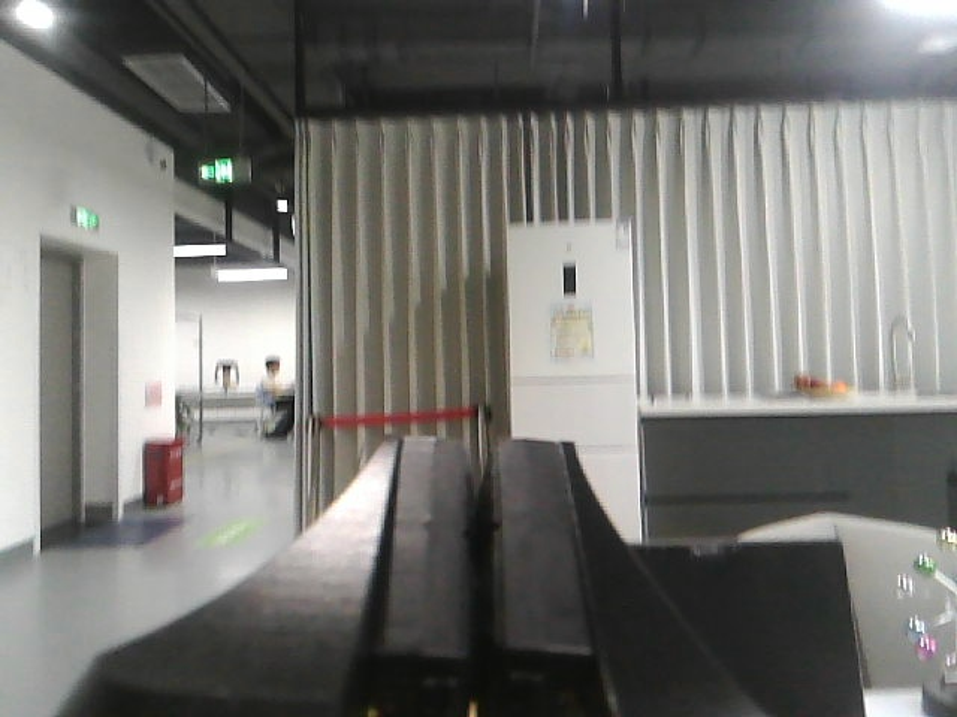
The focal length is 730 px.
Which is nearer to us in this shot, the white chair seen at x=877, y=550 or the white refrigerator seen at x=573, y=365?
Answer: the white chair
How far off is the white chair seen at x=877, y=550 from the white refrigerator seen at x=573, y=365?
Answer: 2275 mm
